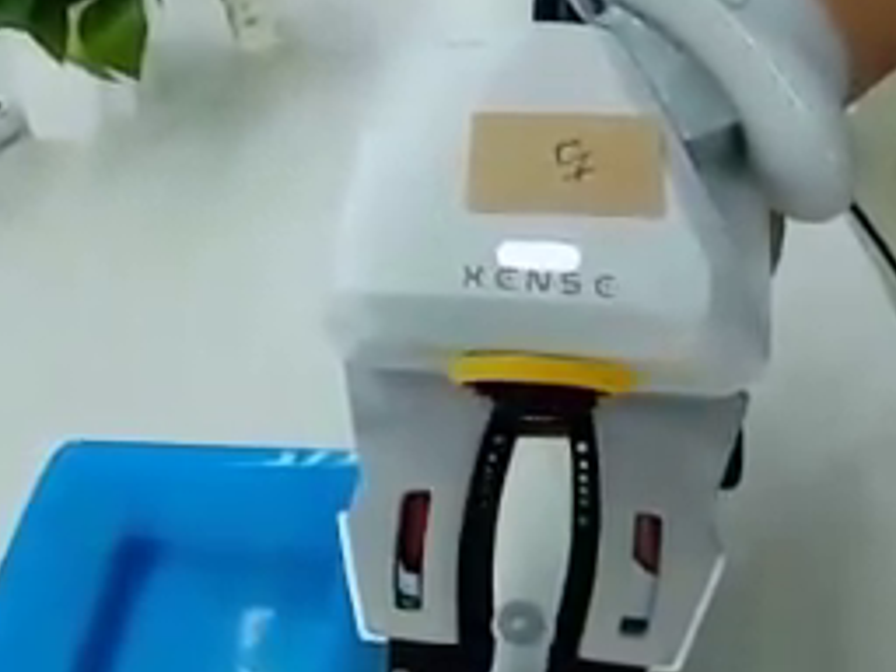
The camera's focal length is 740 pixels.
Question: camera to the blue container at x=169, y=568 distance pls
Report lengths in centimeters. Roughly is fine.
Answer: 26 cm

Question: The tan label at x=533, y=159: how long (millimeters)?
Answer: 25 mm

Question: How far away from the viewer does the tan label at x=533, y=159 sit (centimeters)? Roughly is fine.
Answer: 9 cm

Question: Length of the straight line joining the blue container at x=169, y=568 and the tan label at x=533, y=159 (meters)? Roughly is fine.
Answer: 0.22 m

